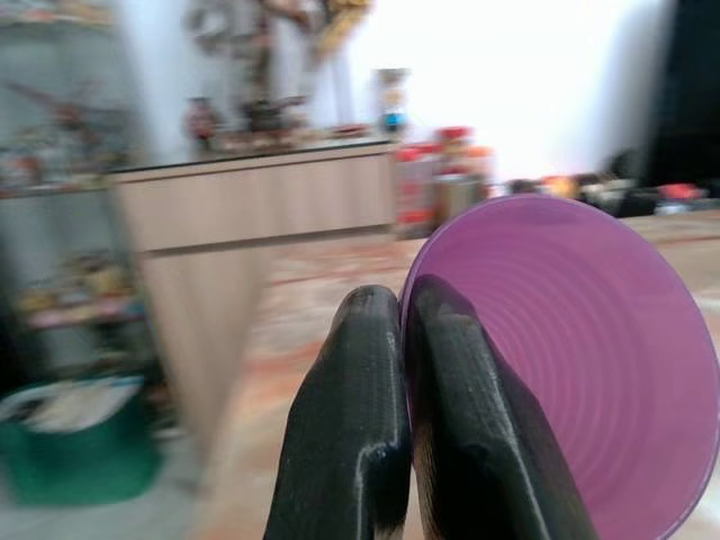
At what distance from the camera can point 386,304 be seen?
0.273ft

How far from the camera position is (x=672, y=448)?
10.4cm

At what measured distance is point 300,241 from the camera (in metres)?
0.955

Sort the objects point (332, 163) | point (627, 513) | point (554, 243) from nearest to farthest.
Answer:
point (627, 513) < point (554, 243) < point (332, 163)

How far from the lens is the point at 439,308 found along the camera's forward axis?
80 millimetres

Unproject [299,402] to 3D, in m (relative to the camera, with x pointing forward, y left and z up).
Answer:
(0.067, 0.009, -0.019)

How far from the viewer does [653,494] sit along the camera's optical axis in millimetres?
101

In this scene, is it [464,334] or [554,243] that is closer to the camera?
[464,334]

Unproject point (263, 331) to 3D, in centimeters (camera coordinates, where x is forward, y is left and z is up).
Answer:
(55.5, 11.8, -7.4)

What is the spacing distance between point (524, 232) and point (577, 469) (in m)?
0.064

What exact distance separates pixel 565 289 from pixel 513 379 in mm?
79

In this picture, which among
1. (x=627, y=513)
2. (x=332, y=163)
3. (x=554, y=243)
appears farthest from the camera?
(x=332, y=163)

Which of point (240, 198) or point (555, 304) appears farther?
point (240, 198)

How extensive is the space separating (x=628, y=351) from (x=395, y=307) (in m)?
0.077

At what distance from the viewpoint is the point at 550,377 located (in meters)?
0.138

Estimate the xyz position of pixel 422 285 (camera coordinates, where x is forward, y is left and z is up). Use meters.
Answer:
(0.092, -0.012, -0.003)

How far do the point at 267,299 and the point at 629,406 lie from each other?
584mm

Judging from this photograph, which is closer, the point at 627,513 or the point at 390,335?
the point at 390,335

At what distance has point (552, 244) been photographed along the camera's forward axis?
12.6 cm

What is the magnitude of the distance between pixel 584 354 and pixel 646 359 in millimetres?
17

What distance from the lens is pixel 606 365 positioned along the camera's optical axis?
0.127 metres

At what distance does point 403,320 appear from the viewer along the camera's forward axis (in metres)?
0.090

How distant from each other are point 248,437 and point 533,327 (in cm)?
31.7
